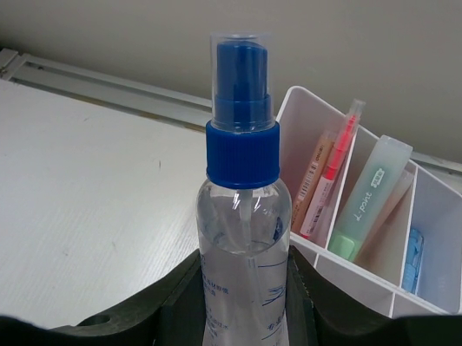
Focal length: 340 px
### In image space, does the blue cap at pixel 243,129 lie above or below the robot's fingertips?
above

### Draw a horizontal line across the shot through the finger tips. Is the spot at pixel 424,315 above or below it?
below

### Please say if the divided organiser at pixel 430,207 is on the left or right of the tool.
right

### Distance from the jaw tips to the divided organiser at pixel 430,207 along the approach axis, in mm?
~96 mm

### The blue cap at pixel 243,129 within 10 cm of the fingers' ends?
yes

